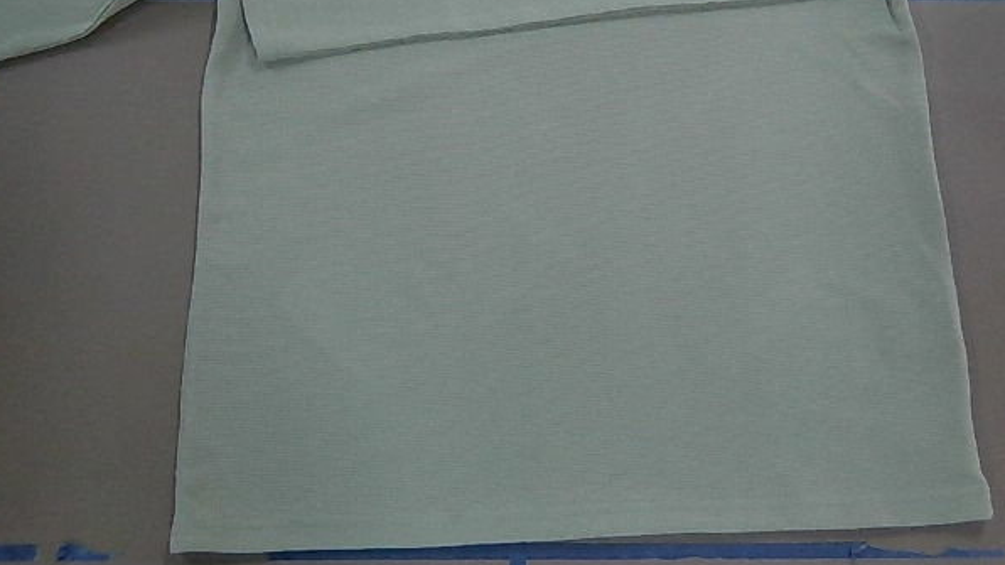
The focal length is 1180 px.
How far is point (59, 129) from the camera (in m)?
0.857
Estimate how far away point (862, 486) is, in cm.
77.0
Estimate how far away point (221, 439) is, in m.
0.778
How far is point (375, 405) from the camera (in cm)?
78.8
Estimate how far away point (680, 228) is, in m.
0.832
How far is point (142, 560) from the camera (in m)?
0.755
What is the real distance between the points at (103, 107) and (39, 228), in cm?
9.8
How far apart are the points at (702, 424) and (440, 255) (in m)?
0.212
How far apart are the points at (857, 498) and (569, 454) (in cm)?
18.9
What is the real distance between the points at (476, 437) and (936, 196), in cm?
36.5
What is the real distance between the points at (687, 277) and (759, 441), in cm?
11.9
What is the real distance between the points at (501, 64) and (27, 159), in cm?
34.9
